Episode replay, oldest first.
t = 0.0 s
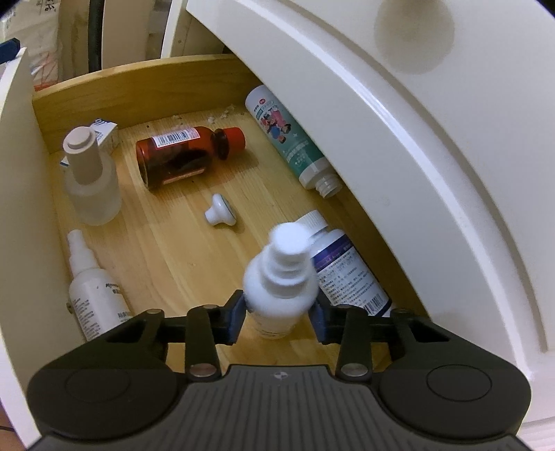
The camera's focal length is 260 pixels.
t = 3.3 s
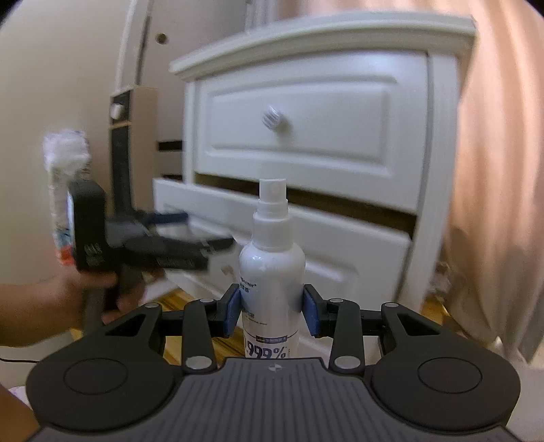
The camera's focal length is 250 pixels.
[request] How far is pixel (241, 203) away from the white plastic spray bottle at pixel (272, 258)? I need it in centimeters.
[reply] 19.2
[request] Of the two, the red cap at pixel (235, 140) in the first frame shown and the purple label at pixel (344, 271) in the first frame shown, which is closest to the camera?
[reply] purple label
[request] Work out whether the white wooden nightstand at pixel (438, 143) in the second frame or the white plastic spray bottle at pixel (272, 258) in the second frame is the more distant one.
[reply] white wooden nightstand
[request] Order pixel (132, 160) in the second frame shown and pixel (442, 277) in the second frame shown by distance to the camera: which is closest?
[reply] pixel (132, 160) in the second frame shown
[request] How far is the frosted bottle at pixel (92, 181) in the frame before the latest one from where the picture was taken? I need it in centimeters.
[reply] 14.8
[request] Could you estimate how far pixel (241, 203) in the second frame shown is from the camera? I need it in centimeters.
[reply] 29.1
